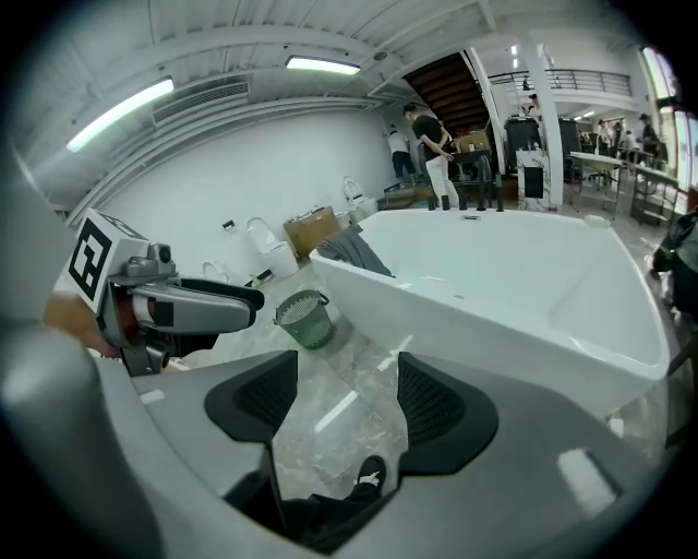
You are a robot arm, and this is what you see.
<question>Let me know the depth of the point at (441, 164).</question>
<answer>As far as I can tell, the point at (441, 164) is 184 cm from the camera.</answer>
<question>Which object, the point at (380, 218) or the point at (324, 331), has more distance to the camera?</question>
<answer>Of the two, the point at (380, 218) and the point at (324, 331), the farther is the point at (380, 218).</answer>
<question>Is the point at (356, 152) more than 100 cm from where the picture was taken?</question>
<answer>yes</answer>
<question>Judging from the image, how far is the point at (313, 126) from the point at (269, 132)?</question>
<answer>From the point at (313, 126) to the point at (269, 132) it is 87 cm.</answer>
<question>Compute the depth of the point at (301, 264) in camera coordinates.</question>
<answer>As far as I can tell, the point at (301, 264) is 246 cm from the camera.</answer>
<question>Figure out whether the point at (313, 126) or the point at (269, 132) is nearer the camera.</question>
<answer>Between the point at (269, 132) and the point at (313, 126), the one that comes first in depth is the point at (269, 132).</answer>
<question>The point at (380, 218) to the point at (356, 152), how far?</question>
<answer>Between the point at (380, 218) and the point at (356, 152), the distance is 295 cm.</answer>
